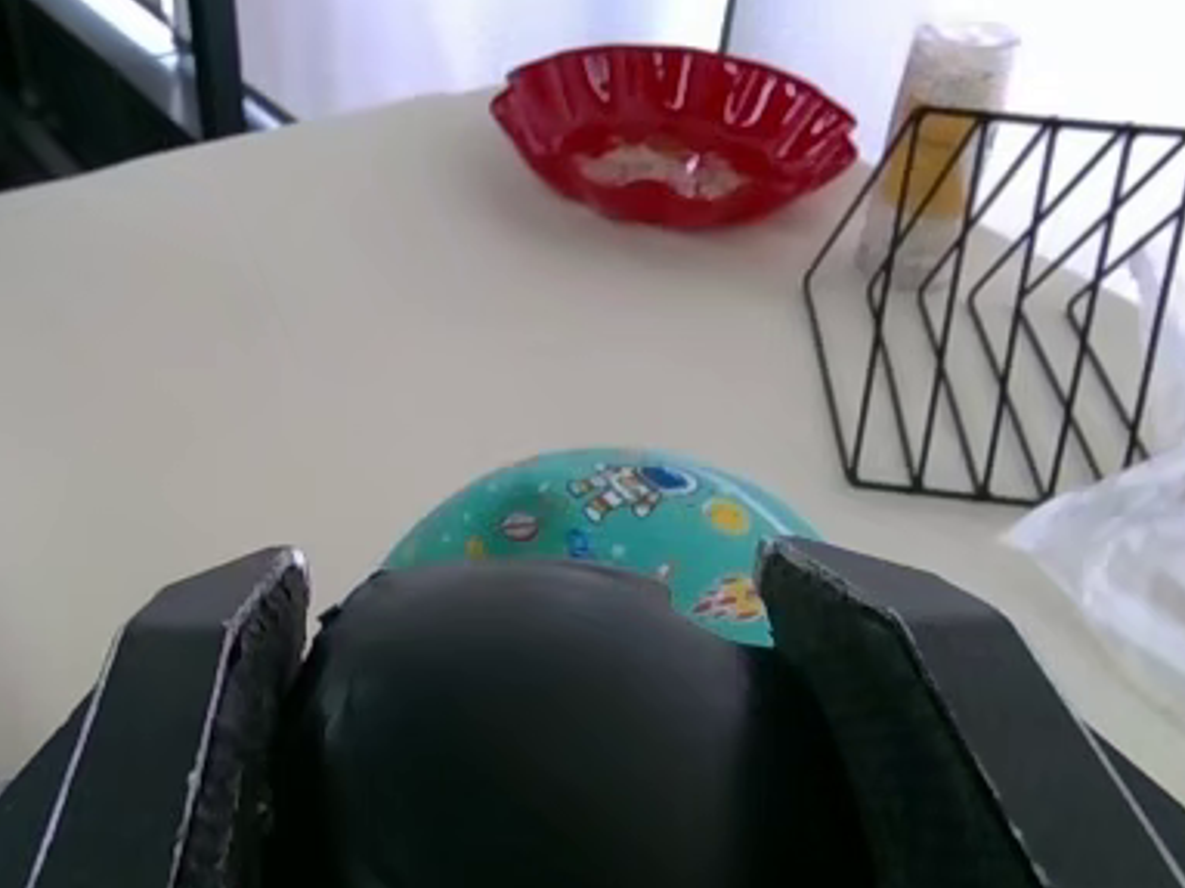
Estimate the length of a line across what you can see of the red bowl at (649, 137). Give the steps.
Actual size ~ 22.4 cm
Endpoints: (512, 137), (849, 137)
Size in pixels = 849 - 512 = 337 px
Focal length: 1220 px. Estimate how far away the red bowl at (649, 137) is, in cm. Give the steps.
Distance from the camera = focal length * actual size / size in pixels = 1220 * 22.4 / 337 = 81.1 cm
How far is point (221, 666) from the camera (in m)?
0.072
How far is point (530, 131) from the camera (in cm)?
81.9
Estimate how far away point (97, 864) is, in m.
0.060
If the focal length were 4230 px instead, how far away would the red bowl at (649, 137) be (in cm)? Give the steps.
Distance from the camera = focal length * actual size / size in pixels = 4230 * 22.4 / 337 = 281.2 cm
